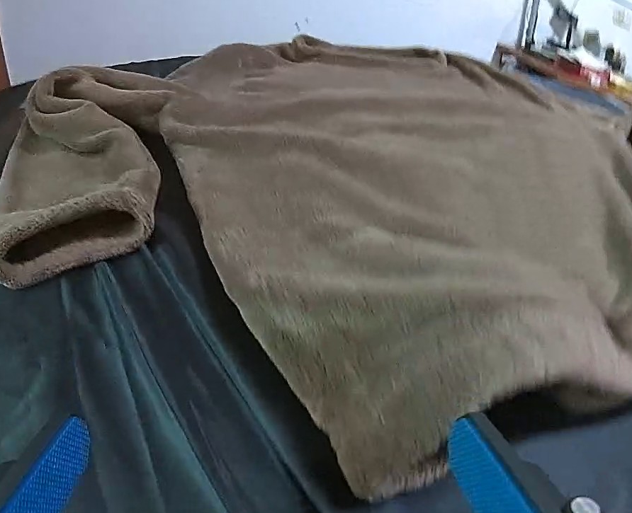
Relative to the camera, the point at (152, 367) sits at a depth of 0.183 metres.
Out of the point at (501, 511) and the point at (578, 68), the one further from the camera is the point at (578, 68).
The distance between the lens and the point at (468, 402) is 0.132 metres.
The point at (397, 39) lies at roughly 1.752 metres from the camera.
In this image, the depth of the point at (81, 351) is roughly 0.185 metres.
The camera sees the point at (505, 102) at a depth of 0.486 metres.
